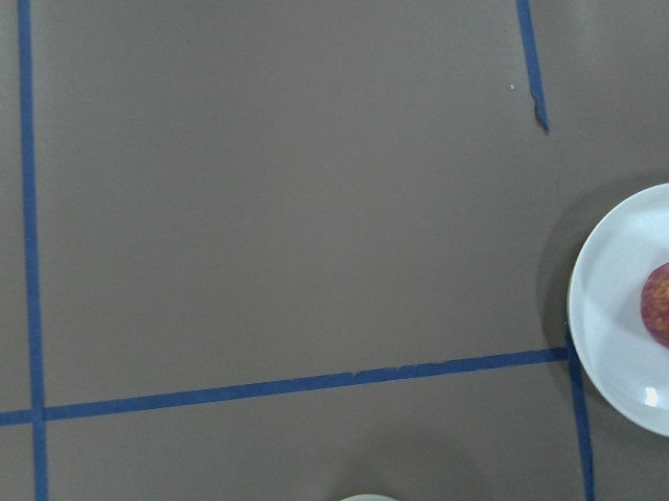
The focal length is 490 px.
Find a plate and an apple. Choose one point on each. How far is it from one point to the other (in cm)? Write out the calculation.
Plate: at (623, 360), depth ≈ 36.5 cm
Apple: at (653, 294), depth ≈ 36.4 cm
Difference across the image ≈ 5.5 cm
Depth difference = 36.5 − 36.4 = 0.1 cm
Straight-line distance = √(difference across the image² + depth difference²) = √(5.5² + 0.1²) = 5.5 cm
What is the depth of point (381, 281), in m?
0.372
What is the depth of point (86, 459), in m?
0.356
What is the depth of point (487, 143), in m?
0.382
